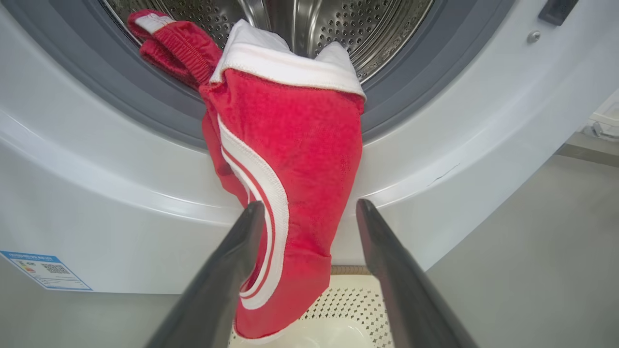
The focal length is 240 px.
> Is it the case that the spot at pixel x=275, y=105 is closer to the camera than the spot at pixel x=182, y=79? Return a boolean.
True
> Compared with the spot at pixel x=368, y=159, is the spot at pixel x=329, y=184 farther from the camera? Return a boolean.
False
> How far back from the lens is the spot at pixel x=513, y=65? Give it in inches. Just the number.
6.7
